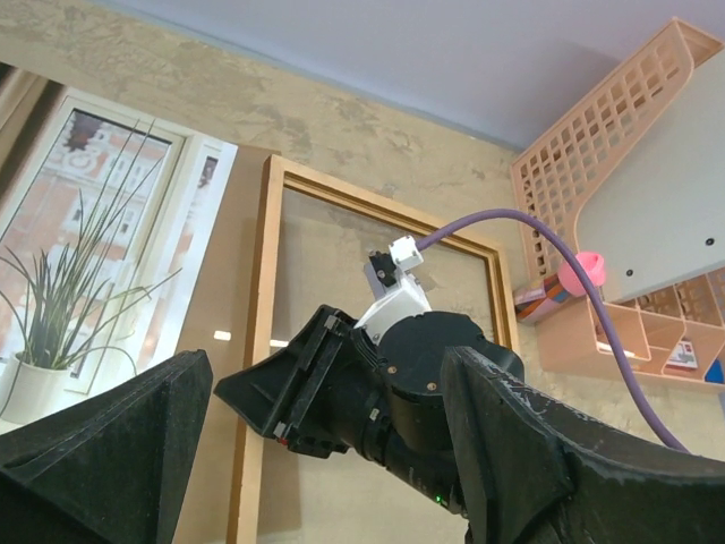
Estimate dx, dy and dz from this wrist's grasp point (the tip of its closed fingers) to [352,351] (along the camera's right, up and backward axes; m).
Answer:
(0.004, -0.028, -0.183)

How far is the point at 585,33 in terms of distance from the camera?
62.5 cm

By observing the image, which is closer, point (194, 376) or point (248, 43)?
point (194, 376)

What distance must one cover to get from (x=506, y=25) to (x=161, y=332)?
547 mm

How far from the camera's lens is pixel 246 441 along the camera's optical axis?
1.300 feet

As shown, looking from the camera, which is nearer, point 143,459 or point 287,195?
point 143,459

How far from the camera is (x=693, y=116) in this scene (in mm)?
552

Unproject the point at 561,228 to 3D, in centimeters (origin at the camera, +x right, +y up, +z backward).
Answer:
(25.3, 5.5, -62.5)

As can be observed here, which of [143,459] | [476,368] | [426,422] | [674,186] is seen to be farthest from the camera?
[674,186]

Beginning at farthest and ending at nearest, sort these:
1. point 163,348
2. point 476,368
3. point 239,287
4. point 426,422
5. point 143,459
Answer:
point 239,287 > point 163,348 > point 426,422 > point 476,368 > point 143,459

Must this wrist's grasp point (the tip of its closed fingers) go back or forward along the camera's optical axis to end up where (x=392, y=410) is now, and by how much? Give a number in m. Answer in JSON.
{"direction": "forward", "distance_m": 0.102}

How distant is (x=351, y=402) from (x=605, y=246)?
438mm

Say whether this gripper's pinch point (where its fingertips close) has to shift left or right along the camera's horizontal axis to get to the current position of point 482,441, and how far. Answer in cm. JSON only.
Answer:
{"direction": "right", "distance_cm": 4.0}

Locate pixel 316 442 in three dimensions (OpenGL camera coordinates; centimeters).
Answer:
(-3.2, -11.9, -33.6)

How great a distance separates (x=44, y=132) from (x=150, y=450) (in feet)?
1.607

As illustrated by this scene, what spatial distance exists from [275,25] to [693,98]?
507mm

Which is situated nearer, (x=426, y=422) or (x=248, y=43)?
(x=426, y=422)

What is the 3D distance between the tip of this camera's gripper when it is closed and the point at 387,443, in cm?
16.6

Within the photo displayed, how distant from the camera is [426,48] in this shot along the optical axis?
64.9cm

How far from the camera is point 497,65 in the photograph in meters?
0.669

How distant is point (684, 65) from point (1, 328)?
689 mm

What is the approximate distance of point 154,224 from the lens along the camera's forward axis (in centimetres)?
47.9

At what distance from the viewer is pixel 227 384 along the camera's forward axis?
37.9 centimetres

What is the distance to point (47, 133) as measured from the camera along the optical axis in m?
0.473

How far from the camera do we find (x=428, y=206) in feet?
2.120

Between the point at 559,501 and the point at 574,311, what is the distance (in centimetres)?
54.6

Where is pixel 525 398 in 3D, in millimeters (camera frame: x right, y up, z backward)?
(34, -26, -101)
